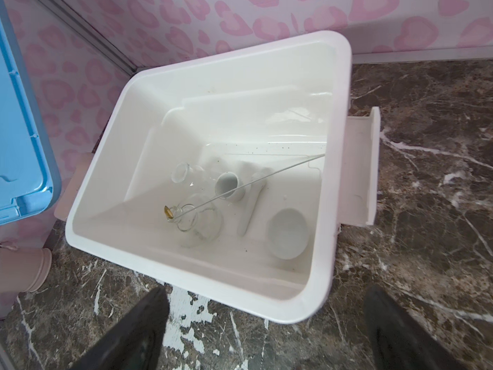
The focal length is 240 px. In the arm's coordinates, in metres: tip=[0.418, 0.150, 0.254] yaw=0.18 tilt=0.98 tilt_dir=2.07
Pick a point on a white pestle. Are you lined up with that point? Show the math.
White pestle: pixel (248, 216)
Going straight down, the gripper lands at: (306, 293)
Gap right in the picture ≈ -0.130 m
Gap up in the picture ≈ 0.098 m
Picture right, in the arm's axes = (cos(yaw), sin(yaw)) = (cos(0.18), sin(0.18)) = (0.984, 0.179)
Picture up, in the arm's axes = (-sin(yaw), cos(yaw)) = (-0.179, 0.984)
Move = gap right · picture right + gap up · picture up = -0.130 · (0.984, 0.179) + 0.098 · (-0.179, 0.984) = (-0.145, 0.073) m
Goal = tip + move = (0.418, 0.150) + (-0.145, 0.073) = (0.273, 0.223) m
Distance to move = √((-0.145)² + 0.073²) = 0.162 m
Lined up (within 0.02 m)? 0.162 ≥ 0.02, so no
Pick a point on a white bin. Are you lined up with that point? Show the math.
White bin: pixel (238, 111)
Going straight down, the gripper lands at: (306, 293)
Gap right in the picture ≈ -0.107 m
Gap up in the picture ≈ 0.228 m
Picture right, in the arm's axes = (cos(yaw), sin(yaw)) = (cos(0.18), sin(0.18)) = (0.984, 0.179)
Picture up, in the arm's axes = (-sin(yaw), cos(yaw)) = (-0.179, 0.984)
Move = gap right · picture right + gap up · picture up = -0.107 · (0.984, 0.179) + 0.228 · (-0.179, 0.984) = (-0.146, 0.205) m
Goal = tip + move = (0.418, 0.150) + (-0.146, 0.205) = (0.272, 0.355) m
Distance to move = √((-0.146)² + 0.205²) = 0.252 m
Lined up (within 0.02 m)? 0.252 ≥ 0.02, so no
